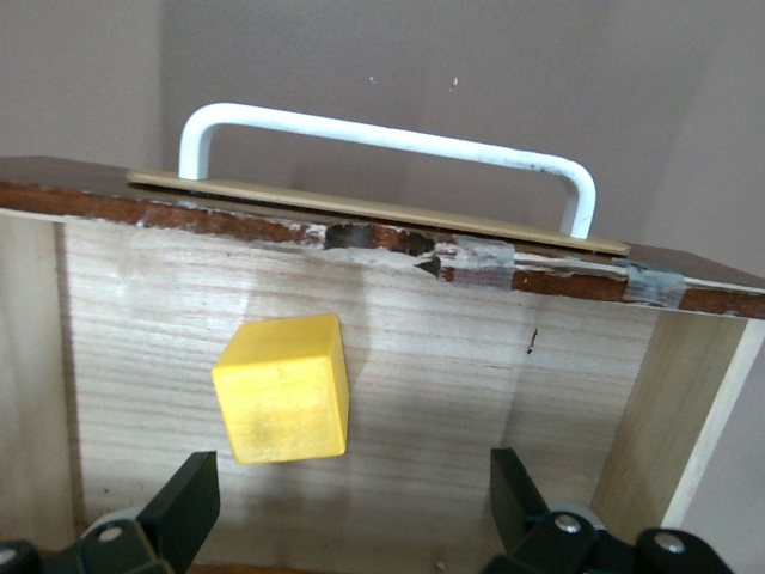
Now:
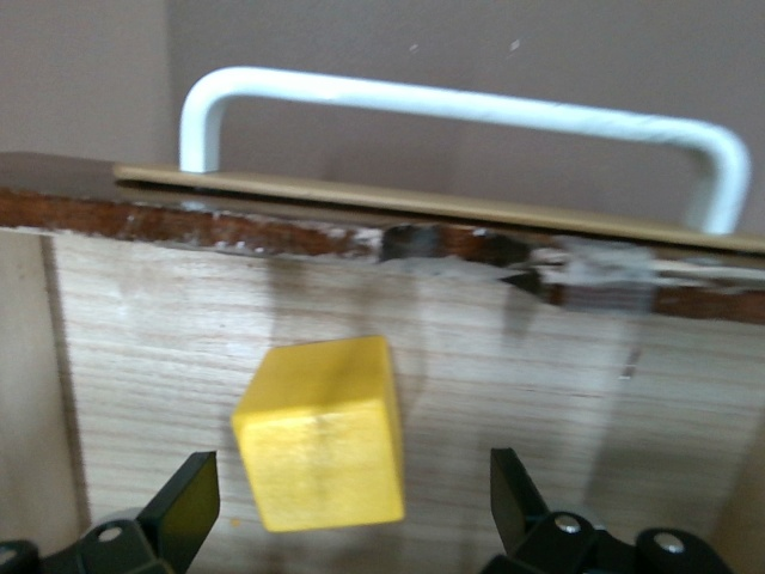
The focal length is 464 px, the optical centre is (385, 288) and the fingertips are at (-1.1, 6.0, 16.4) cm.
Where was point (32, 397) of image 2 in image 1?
[40, 360]
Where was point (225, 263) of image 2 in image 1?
[208, 252]
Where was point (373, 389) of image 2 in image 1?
[324, 349]
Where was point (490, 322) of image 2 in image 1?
[421, 305]
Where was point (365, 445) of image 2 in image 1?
[316, 392]
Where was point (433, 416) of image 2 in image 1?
[376, 382]
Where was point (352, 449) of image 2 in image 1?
[306, 396]
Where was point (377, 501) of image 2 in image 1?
[325, 438]
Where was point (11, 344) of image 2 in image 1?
[28, 313]
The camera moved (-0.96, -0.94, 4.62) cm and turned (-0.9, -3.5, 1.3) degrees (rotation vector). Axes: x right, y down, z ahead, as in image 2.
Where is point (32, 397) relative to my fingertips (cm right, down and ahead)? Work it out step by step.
In image 1: (40, 360)
Lens distortion: small
With the camera's turn undone = (40, 360) rotated by (0.9, 3.5, -1.3) degrees = (84, 357)
Parallax in x = 84 − 32 = 52 px
Pixels from centre = 84 − 385 = -301 px
Depth = (focal length × move right − pixels from centre × move ahead) ÷ parallax = (464 × (-0.96) − (-301) × 4.62) ÷ 52 = (-445.44 − (-1390.62)) ÷ 52 = 945.18 ÷ 52 = 18.2 cm
Right of the camera ≈ -14.0 cm
Down from the camera ≈ 4.3 cm
From the fingertips = (right, down, depth) − fingertips = (-14.0, 4.3, 18.2) − (-1.1, 6.0, 16.4) = (-12.9, -1.7, 1.8) cm
Would closing now pinch that exact spot? no
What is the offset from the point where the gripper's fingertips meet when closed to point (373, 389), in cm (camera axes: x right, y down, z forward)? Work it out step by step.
In image 1: (324, 349)
Lens distortion: small
With the camera's turn undone = (324, 349) rotated by (0.9, 3.5, -1.3) degrees = (354, 342)
Parallax in y = 342 − 389 = -47 px
Pixels from centre = 342 − 288 = 54 px
Depth = (focal length × move down − pixels from centre × move ahead) ÷ parallax = (464 × (-0.94) − 54 × 4.62) ÷ (-47) = (-436.16 − 249.48) ÷ (-47) = -685.64 ÷ (-47) = 14.6 cm
Right of the camera = (x − centre x) × depth ÷ focal length = (373 − 385) × 14.6 ÷ 464 = -0.4 cm
Down from the camera = (y − centre y) × depth ÷ focal length = (389 − 288) × 14.6 ÷ 464 = 3.2 cm
From the fingertips = (right, down, depth) − fingertips = (-0.4, 3.2, 14.6) − (-1.1, 6.0, 16.4) = (0.7, -2.8, -1.8) cm
Would closing now pinch that exact spot? no
